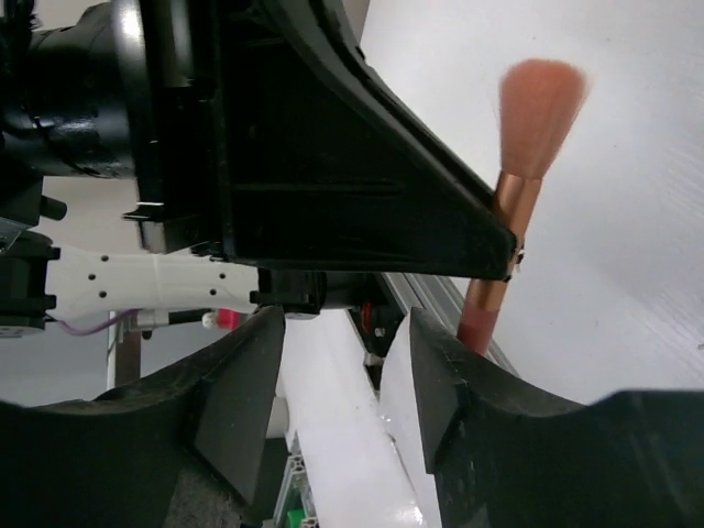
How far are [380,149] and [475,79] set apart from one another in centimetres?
29.3

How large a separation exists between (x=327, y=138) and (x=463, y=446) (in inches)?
3.37

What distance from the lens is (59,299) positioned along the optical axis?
1.289 ft

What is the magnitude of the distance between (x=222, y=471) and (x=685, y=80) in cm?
26.3

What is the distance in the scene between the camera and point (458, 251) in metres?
0.12

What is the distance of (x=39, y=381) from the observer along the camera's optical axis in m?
1.52

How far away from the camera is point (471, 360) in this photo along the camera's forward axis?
95mm

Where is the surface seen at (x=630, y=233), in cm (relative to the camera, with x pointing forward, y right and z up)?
(23.7, 14.9, 1.5)

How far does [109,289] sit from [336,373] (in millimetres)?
361

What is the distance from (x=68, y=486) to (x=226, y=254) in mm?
88

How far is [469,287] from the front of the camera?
127mm

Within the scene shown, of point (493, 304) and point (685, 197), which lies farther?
point (685, 197)

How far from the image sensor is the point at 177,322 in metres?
1.11

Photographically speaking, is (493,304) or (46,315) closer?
(493,304)

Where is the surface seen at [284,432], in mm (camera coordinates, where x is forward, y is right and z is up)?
(952, -171, -381)

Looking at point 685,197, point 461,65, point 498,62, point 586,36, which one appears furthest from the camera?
point 461,65

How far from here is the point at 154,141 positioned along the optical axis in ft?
0.38

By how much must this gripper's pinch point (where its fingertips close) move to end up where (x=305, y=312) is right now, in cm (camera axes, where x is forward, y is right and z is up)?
(33.0, -5.7, -3.9)

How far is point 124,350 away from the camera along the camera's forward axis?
92.3cm

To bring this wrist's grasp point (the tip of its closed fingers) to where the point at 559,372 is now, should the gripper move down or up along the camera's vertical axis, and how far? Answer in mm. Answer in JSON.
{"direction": "down", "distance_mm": 54}

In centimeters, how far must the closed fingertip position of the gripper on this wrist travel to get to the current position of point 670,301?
17.7

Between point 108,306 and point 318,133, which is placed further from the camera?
point 108,306

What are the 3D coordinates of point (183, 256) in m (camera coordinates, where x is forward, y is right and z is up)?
(0.443, -0.184, 0.004)

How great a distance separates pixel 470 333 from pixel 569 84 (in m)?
0.07

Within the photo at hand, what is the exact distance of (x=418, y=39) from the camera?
0.46m

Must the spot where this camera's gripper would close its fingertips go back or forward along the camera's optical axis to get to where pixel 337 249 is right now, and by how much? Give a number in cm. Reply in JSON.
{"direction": "back", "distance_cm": 2.1}

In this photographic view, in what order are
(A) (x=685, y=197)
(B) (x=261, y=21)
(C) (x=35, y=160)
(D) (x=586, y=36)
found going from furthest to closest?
1. (D) (x=586, y=36)
2. (A) (x=685, y=197)
3. (C) (x=35, y=160)
4. (B) (x=261, y=21)
